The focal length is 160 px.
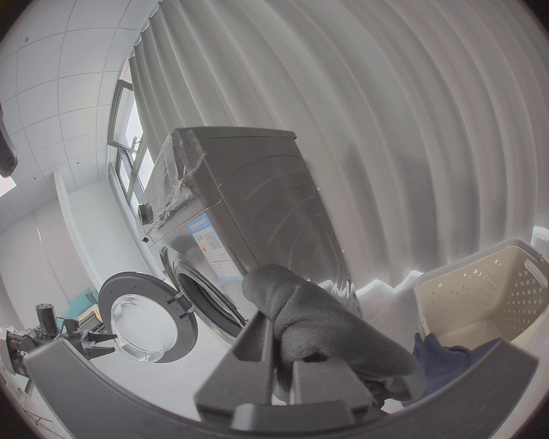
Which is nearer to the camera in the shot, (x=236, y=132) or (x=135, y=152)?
(x=236, y=132)

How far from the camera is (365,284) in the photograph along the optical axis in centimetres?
76.6

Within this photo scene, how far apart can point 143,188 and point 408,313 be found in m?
3.521

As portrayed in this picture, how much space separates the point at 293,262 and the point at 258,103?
0.721 metres

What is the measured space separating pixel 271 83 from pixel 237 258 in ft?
2.346

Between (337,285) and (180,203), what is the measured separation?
1.523 feet

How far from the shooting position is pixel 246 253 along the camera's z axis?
227 mm

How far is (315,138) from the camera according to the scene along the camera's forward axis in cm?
61.5

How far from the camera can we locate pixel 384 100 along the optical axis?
1.387 feet

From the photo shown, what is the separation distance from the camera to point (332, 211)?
0.674m

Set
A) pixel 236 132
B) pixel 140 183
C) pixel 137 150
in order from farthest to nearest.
pixel 140 183
pixel 137 150
pixel 236 132

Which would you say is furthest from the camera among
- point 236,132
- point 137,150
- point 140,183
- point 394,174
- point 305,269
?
point 140,183

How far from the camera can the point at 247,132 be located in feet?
0.967

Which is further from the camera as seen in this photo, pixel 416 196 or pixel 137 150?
pixel 137 150

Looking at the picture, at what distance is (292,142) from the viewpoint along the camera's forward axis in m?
0.447

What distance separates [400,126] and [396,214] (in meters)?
0.354

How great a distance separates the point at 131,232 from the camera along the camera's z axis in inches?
118.77

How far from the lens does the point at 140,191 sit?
2.354m

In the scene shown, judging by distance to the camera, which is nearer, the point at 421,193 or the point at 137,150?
the point at 421,193

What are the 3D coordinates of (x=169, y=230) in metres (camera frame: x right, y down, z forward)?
(-0.215, 0.023, 0.295)

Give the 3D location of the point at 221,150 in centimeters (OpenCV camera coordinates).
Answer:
(-8.3, -10.7, 23.1)

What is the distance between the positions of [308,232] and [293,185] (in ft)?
0.396

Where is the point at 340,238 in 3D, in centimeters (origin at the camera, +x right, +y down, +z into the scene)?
(30.1, 8.7, 70.1)
